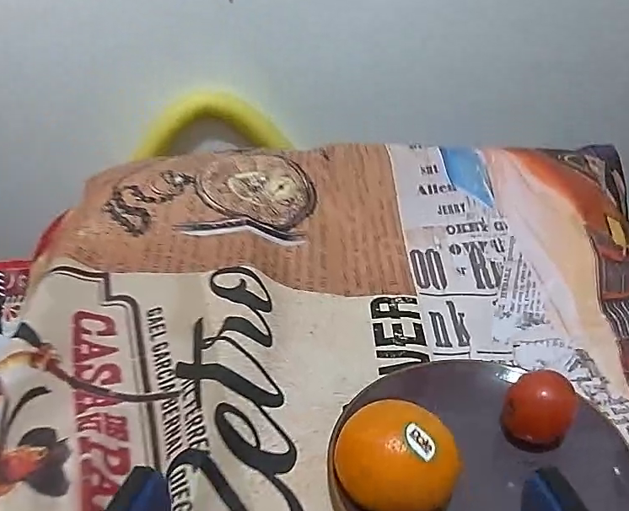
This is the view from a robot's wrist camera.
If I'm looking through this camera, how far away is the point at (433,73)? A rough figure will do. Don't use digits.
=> one hundred twenty-eight centimetres
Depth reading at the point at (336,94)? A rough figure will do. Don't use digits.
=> one hundred twenty-eight centimetres
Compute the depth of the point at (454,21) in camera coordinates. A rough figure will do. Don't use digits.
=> one hundred twenty-one centimetres
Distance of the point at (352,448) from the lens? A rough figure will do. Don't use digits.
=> twenty-four centimetres
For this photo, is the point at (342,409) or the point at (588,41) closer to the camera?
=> the point at (342,409)
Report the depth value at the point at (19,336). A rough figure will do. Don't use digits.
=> thirty-two centimetres
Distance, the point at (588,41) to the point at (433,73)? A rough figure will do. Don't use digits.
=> fifty centimetres
